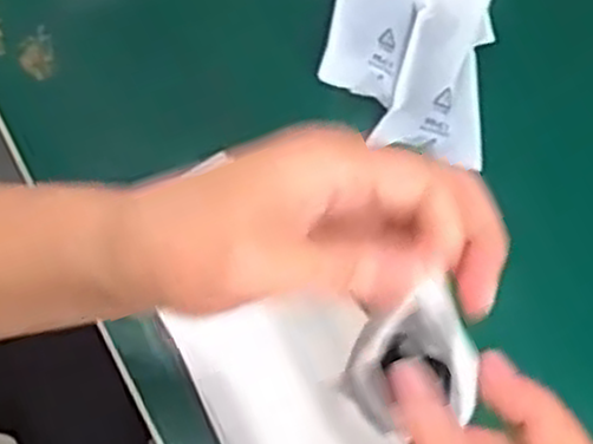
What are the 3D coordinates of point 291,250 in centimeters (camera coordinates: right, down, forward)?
(-0.1, 0.9, 28.1)

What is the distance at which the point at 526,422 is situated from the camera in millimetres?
272

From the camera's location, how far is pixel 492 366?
0.28 meters

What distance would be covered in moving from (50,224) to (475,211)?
0.481 feet

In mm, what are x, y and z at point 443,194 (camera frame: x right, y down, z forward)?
(48, -9, 285)

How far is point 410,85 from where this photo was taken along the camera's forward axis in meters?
0.46

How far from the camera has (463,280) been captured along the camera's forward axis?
282 millimetres

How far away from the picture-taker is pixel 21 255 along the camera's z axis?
32.0 centimetres

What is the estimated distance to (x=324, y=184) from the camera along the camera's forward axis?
0.28 m

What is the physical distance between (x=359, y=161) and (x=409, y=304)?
49 mm

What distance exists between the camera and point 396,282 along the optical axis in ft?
0.92

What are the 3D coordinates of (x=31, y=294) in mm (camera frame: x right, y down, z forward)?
(-94, 25, 334)

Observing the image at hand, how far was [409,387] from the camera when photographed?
10.61 inches

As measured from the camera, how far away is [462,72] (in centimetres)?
45.4
